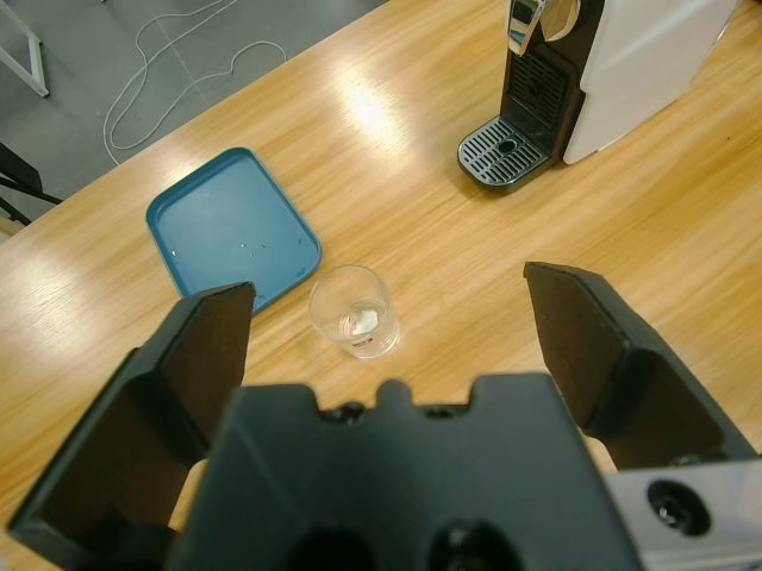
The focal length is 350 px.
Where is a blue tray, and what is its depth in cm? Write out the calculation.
Location: (226, 226)
Endpoints: (173, 276), (288, 200)
Apparent size = sqrt((288 - 173)^2 + (276 - 200)^2) = 138 px
Actual size ≈ 16.9 cm
Distance = focal length * actual size / apparent size = 350 * 16.9 / 138 = 42.9 cm
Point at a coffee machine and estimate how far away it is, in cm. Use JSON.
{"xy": [593, 66], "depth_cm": 27.9}
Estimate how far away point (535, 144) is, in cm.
39.0
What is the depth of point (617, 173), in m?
0.389
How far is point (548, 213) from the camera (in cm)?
38.7
